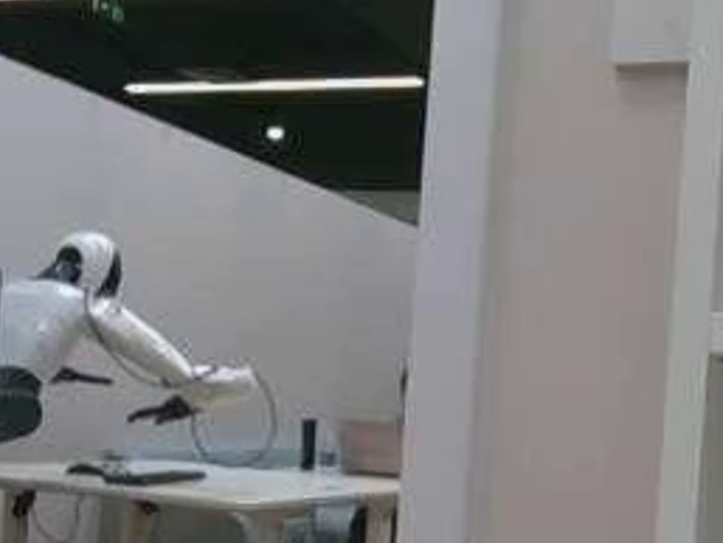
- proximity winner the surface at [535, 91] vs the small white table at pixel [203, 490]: The surface at [535, 91]
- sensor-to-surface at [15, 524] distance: 11.8 ft
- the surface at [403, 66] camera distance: 22.8 ft
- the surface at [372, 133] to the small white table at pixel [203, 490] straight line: 13.4 ft
